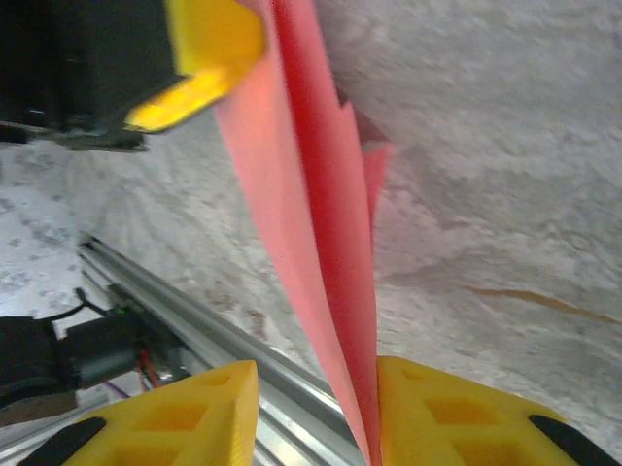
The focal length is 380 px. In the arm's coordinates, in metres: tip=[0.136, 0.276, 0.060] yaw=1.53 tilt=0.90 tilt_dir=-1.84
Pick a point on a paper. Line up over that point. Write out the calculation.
Paper: at (290, 136)
Spot straight below the gripper: (428, 316)
Gap right in the image ≈ -0.058 m
Gap up in the image ≈ 0.057 m
Image right, in the arm's axes = (cos(yaw), sin(yaw)) = (cos(1.53), sin(1.53)) = (0.041, 0.999)
Image up, in the arm's axes = (-sin(yaw), cos(yaw)) = (-0.999, 0.041)
Move = gap right · image right + gap up · image up = -0.058 · (0.041, 0.999) + 0.057 · (-0.999, 0.041) = (-0.059, -0.056) m
Goal = tip + move = (0.136, 0.276) + (-0.059, -0.056) = (0.077, 0.220) m
Length of the move = √((-0.059)² + (-0.056)²) = 0.081 m
Lined up already (within 0.02 m)? 0.081 ≥ 0.02, so no
